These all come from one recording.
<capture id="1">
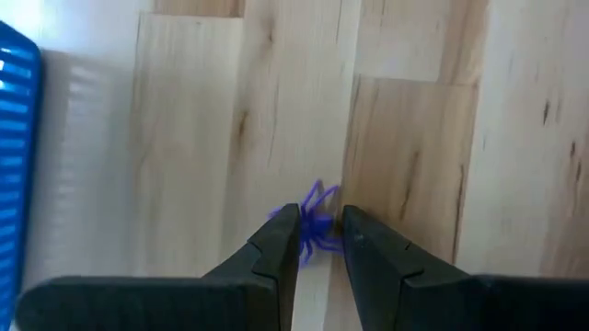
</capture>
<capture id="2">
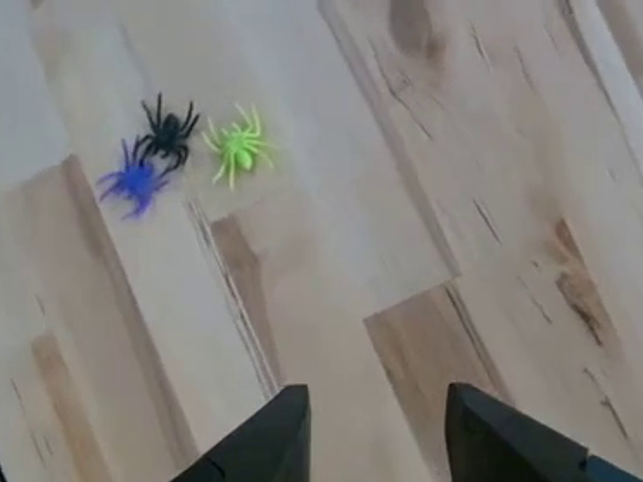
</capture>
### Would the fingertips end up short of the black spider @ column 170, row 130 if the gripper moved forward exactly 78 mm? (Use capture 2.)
Yes.

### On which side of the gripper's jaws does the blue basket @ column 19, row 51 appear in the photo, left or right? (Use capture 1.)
left

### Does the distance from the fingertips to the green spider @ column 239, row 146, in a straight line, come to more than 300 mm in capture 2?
No.

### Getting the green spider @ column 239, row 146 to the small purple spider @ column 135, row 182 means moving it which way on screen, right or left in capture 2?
left

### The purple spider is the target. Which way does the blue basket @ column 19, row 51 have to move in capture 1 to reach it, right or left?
right

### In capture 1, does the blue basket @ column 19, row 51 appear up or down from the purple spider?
up

